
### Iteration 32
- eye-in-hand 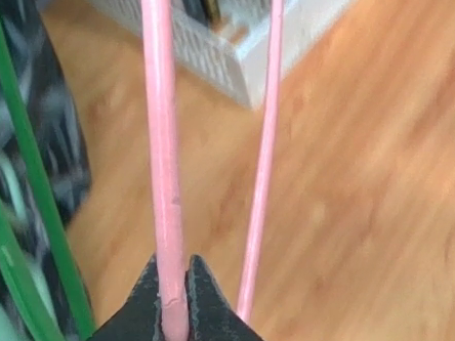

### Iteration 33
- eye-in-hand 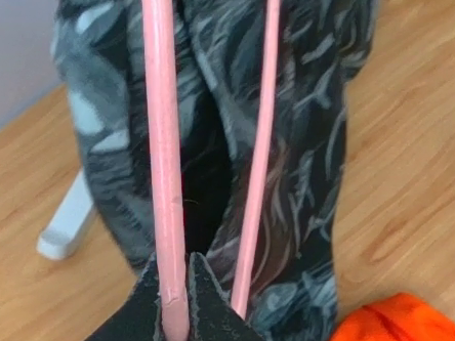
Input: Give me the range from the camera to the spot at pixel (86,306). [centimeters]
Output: Approximately 59.4 centimetres.
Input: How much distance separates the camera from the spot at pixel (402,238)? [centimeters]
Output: Approximately 57.7 centimetres.
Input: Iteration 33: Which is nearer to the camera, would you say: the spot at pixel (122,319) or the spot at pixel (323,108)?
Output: The spot at pixel (122,319).
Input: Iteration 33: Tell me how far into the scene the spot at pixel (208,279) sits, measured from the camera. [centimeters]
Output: Approximately 12.5 centimetres.
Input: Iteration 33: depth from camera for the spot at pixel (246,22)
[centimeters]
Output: Approximately 28.7 centimetres.
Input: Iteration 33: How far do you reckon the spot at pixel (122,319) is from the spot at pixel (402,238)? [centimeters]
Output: Approximately 50.4 centimetres.
